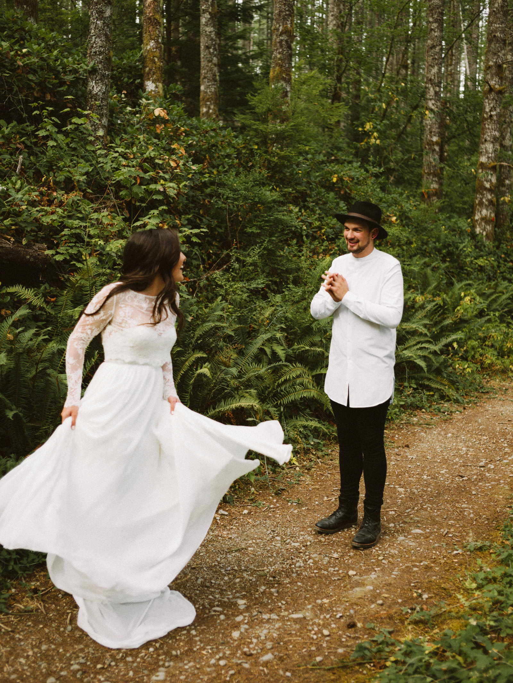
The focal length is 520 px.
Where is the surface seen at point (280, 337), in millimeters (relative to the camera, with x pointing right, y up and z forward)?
(323, 48, 7074)

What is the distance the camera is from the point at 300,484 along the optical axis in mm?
5801

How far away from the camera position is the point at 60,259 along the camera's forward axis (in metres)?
6.42

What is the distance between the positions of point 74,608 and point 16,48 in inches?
346

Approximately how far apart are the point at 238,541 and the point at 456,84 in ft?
94.6

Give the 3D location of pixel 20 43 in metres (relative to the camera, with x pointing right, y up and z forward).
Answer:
(-4.06, 5.13, 8.84)

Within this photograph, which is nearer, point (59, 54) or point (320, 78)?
point (59, 54)

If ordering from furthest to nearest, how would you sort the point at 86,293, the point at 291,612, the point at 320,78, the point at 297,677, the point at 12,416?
1. the point at 320,78
2. the point at 86,293
3. the point at 12,416
4. the point at 291,612
5. the point at 297,677

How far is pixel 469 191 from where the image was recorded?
18.0 m

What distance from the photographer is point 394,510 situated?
17.0 feet

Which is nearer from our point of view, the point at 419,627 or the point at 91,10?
the point at 419,627

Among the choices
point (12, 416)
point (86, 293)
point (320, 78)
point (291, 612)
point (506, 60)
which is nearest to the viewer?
point (291, 612)

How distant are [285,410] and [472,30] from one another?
25.8 meters

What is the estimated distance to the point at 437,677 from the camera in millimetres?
2602

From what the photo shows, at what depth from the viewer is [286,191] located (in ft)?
36.3

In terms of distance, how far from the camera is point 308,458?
642 cm

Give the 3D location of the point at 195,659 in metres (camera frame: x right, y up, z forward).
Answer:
(-0.37, -1.90, 3.08)

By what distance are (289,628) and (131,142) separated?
306 inches

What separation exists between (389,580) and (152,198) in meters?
6.24

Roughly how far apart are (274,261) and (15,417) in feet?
17.5

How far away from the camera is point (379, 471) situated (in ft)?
14.6

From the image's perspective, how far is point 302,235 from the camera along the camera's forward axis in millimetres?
10625

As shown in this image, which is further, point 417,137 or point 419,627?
point 417,137
